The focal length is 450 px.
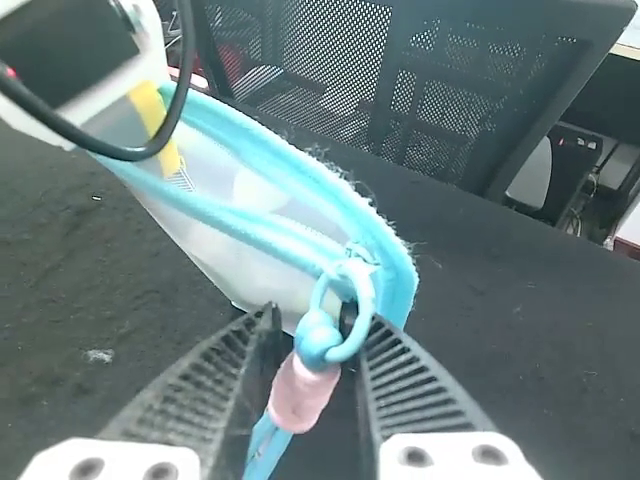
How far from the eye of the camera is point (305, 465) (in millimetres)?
246

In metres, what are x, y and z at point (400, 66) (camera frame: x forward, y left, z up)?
(0.497, -0.094, 0.187)

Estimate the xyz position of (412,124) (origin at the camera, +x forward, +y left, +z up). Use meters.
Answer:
(0.536, -0.116, 0.133)

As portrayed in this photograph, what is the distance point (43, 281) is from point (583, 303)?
15.60 inches

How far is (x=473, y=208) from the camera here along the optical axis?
0.42 m

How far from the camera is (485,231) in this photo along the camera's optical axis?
397 mm

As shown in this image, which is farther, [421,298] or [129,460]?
[421,298]

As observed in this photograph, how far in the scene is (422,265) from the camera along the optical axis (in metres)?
0.36

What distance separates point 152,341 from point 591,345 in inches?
11.68

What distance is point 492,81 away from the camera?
0.45 m

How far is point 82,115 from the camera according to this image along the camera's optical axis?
0.13 meters

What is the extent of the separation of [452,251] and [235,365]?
0.30m

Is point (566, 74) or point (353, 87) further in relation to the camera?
point (353, 87)

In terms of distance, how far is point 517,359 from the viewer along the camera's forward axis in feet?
0.99

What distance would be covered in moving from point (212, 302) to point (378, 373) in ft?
0.78

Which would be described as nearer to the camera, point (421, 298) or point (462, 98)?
point (421, 298)

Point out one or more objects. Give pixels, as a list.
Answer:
- pink bead (298, 391)
- black mesh chair (449, 100)

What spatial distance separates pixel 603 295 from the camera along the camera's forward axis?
0.35 m
